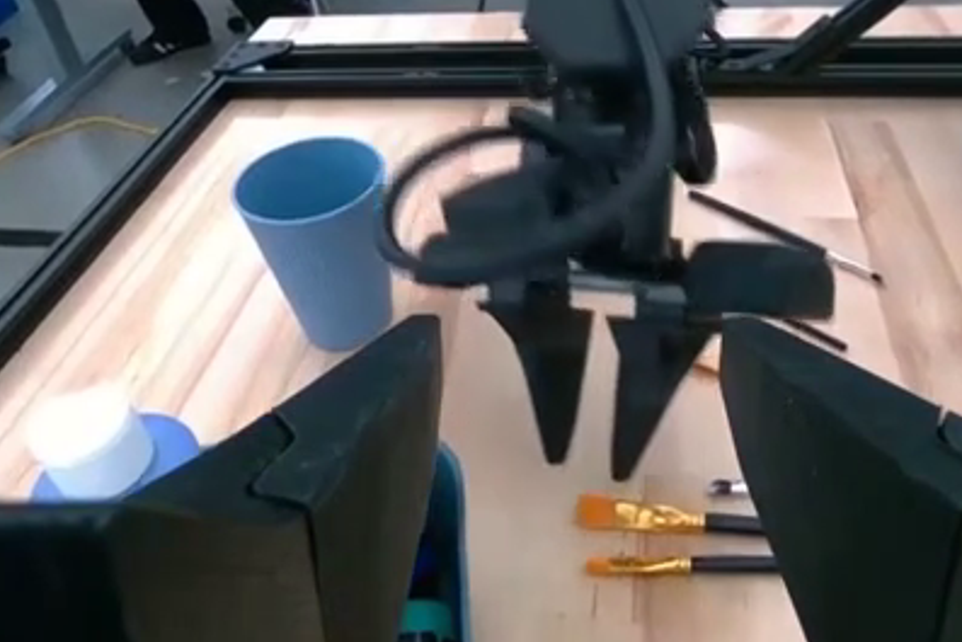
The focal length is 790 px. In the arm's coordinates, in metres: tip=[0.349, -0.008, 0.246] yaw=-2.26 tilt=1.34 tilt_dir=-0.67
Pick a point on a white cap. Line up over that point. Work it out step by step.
White cap: pixel (86, 434)
Where the gripper would land: below the image
Offset right in the image ≈ -0.136 m
Offset up in the image ≈ 0.067 m
Image right, in the arm's axes = (cos(yaw), sin(yaw)) = (cos(-2.26), sin(-2.26)) = (-0.636, -0.772)
Image up, in the arm's axes = (-sin(yaw), cos(yaw)) = (0.772, -0.636)
Move = offset right * image right + offset up * image up = -0.136 * (-0.636, -0.772) + 0.067 * (0.772, -0.636) = (0.138, 0.062) m
Target = tip + move = (0.349, -0.008) + (0.138, 0.062) = (0.487, 0.054) m
Distance to move = sqrt(0.138^2 + 0.062^2) = 0.151 m
Lined up before the move (within 0.02 m)? 0.151 >= 0.02, so no
